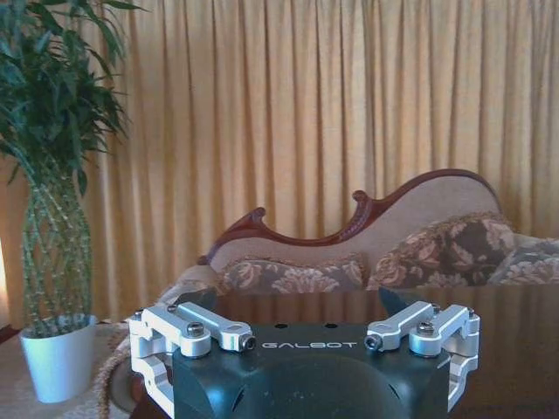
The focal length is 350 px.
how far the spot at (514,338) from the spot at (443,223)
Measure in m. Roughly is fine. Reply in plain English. Around 1.3 meters, point to point.
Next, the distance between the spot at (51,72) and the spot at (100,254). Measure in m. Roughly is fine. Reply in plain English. That's roughly 1.3 meters.
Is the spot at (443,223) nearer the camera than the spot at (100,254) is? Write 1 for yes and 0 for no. 1
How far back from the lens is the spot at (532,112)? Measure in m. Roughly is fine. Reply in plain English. 2.4 meters.
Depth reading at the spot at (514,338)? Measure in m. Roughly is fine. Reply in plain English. Roughly 0.5 meters.
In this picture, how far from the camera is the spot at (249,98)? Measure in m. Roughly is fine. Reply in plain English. It's 2.4 meters away.
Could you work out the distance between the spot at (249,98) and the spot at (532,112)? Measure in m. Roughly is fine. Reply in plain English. They're about 2.0 meters apart.
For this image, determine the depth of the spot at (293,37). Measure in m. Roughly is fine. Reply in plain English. Somewhere near 2.3 meters.
